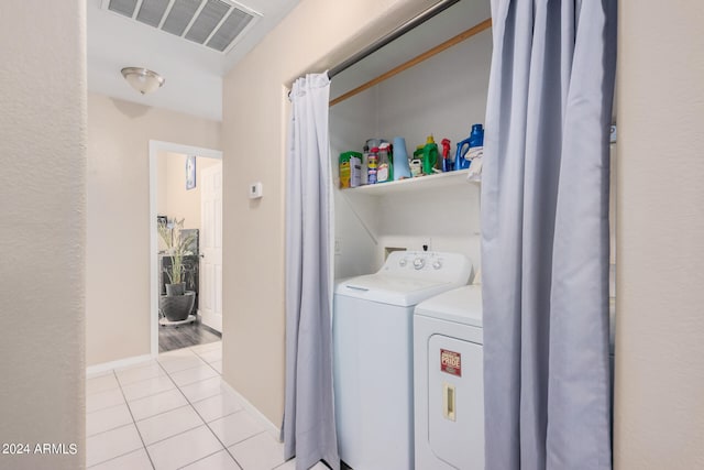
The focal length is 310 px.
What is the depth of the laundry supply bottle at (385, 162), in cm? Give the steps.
Edge pixels: (384, 141), (384, 182)
Actual size ≈ 25.7 cm
Apparent size = 182 - 141 = 41 px
Distance from the camera = focal length × actual size / apparent size = 310 × 25.7 / 41 = 194.3 cm
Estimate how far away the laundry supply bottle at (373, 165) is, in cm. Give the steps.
Edge pixels: (373, 146), (372, 184)
Actual size ≈ 24.4 cm
Apparent size = √((373 - 372)² + (184 - 146)²) = 38 px
Distance from the camera = focal length × actual size / apparent size = 310 × 24.4 / 38 = 199.1 cm
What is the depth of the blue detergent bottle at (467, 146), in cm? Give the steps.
Edge pixels: (482, 125), (453, 168)
Actual size ≈ 27.2 cm
Apparent size = √((482 - 453)² + (168 - 125)²) = 52 px
Distance from the camera = focal length × actual size / apparent size = 310 × 27.2 / 52 = 162.2 cm
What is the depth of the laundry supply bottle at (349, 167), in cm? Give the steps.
Edge pixels: (350, 150), (350, 187)
Actual size ≈ 24.5 cm
Apparent size = 187 - 150 = 37 px
Distance from the camera = focal length × actual size / apparent size = 310 × 24.5 / 37 = 205.3 cm
